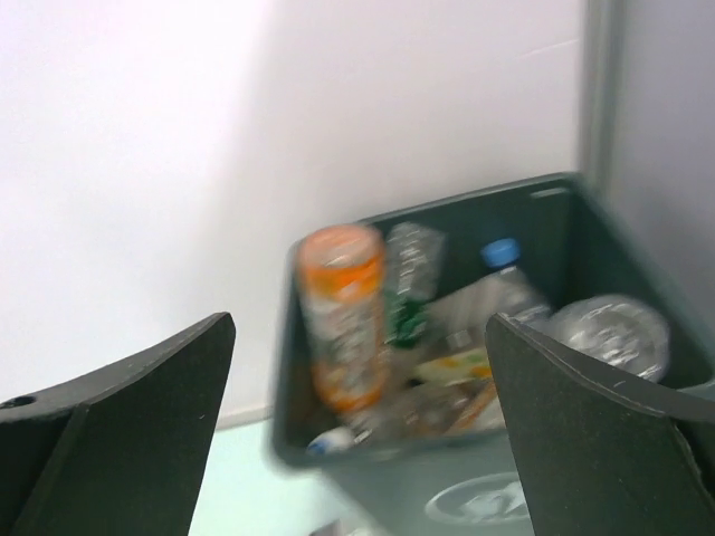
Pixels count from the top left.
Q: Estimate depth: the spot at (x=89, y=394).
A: 7.9 centimeters
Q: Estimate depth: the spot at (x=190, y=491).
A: 11.3 centimeters
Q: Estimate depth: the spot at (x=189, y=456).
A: 11.2 centimeters
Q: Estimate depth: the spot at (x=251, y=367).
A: 69.8 centimeters
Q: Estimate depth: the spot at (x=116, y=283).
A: 56.6 centimeters
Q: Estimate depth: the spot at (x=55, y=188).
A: 47.5 centimeters
